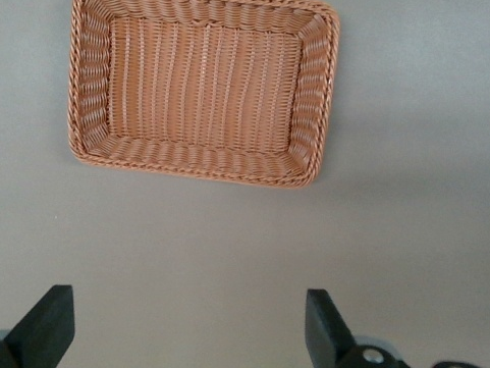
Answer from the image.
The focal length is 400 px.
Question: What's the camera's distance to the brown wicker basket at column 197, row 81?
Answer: 57.1 cm

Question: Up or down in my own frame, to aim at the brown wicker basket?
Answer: up

